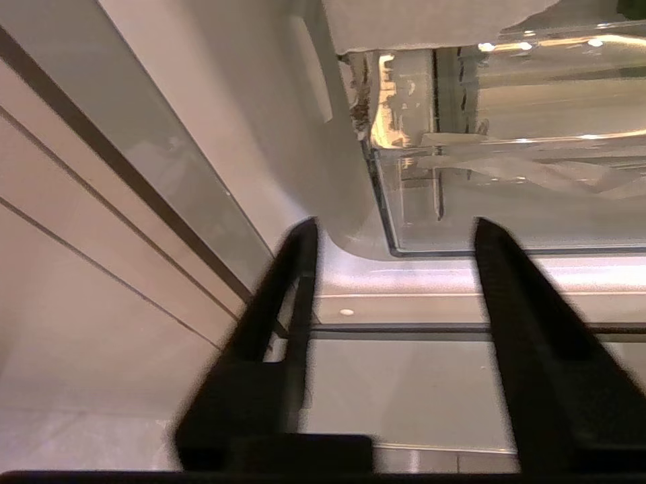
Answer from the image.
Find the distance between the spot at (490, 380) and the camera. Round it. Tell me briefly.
Approximately 24 cm.
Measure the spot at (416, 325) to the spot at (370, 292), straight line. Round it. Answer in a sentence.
I get 4 cm.
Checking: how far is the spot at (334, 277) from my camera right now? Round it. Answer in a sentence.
I'd say 25 cm.
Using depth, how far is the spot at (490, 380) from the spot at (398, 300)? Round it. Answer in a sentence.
My estimate is 7 cm.
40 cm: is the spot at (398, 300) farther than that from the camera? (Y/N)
N
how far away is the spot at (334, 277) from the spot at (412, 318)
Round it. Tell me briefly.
Estimated: 6 cm.
